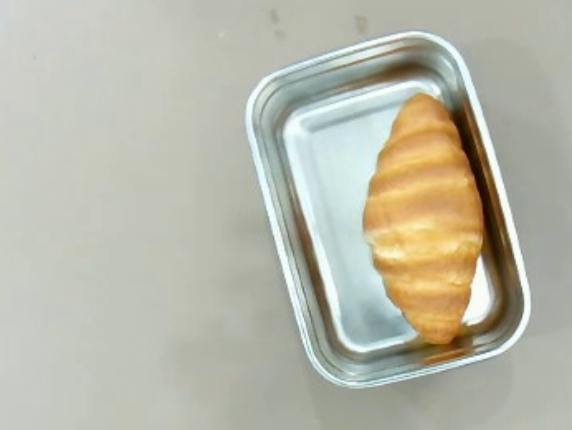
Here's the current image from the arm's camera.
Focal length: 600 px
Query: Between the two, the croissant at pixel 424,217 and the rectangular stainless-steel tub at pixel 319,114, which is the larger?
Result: the rectangular stainless-steel tub
